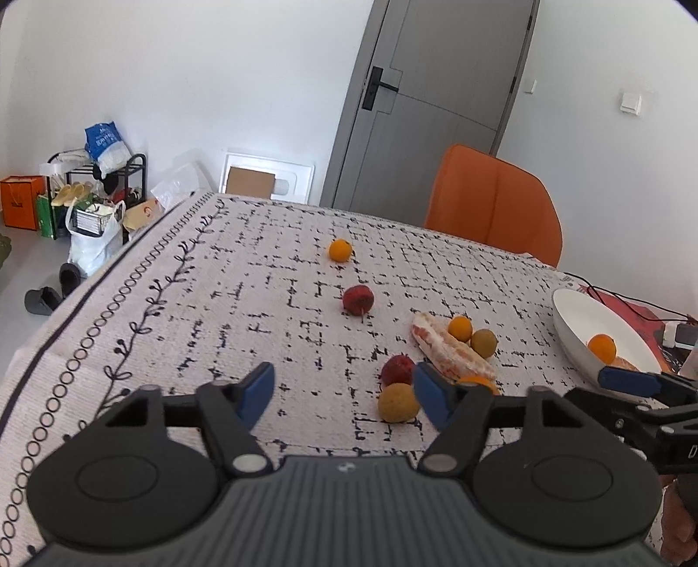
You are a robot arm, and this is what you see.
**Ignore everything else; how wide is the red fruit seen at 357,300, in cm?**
about 2.5 cm

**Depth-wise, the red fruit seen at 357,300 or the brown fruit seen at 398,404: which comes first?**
the brown fruit

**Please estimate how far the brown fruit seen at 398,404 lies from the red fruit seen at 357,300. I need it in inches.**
about 3.9 in

